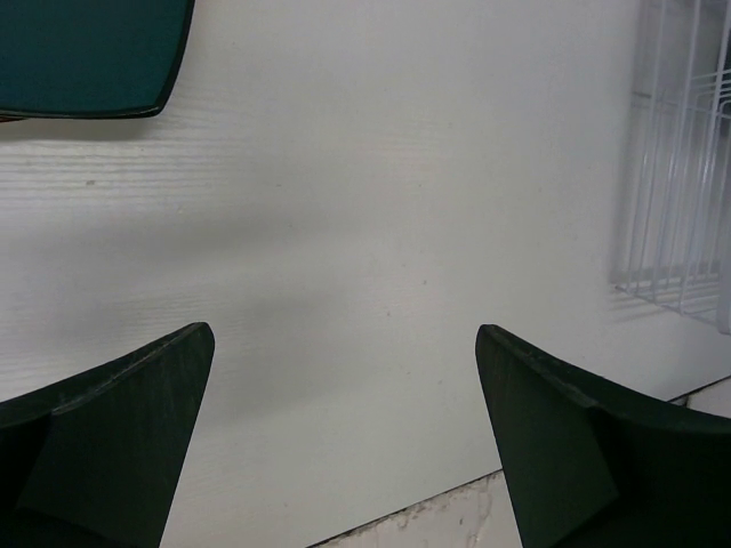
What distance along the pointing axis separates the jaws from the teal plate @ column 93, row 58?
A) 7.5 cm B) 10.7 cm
B
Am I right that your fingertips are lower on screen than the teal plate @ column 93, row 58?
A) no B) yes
B
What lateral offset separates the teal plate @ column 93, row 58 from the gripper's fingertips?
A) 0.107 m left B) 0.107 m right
A
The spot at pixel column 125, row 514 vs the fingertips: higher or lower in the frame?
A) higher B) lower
B
